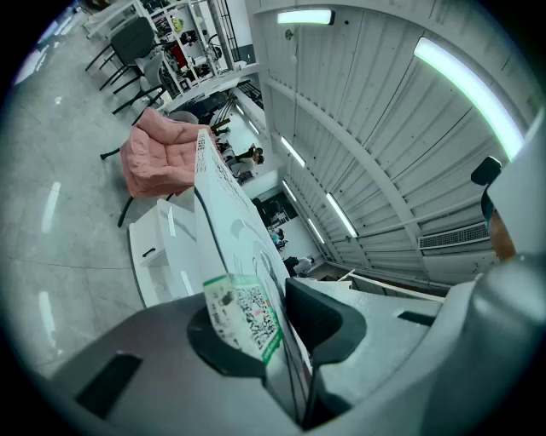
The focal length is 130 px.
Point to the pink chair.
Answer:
(155, 156)

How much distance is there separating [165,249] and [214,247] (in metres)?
0.75

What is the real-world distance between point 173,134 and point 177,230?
0.81 metres

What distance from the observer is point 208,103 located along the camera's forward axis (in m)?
2.29

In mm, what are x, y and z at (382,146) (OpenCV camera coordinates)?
(1659, -1073, 1482)

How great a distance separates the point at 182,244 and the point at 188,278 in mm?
206

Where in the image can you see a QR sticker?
(245, 318)

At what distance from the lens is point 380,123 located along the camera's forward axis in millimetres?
1260

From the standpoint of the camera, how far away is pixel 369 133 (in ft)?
4.94

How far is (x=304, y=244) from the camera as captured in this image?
16.178 ft

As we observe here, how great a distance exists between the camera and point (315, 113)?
6.595 feet

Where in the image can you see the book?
(223,212)

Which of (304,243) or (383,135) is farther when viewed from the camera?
(304,243)

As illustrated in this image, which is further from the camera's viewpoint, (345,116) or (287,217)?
(287,217)

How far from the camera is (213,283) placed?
0.06 m

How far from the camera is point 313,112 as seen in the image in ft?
6.67

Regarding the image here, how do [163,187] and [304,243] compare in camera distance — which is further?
[304,243]

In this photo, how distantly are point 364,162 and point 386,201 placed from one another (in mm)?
883

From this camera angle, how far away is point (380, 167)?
168.4 centimetres

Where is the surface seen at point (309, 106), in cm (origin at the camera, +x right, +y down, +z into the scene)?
(69.2, -217.6, 204.1)
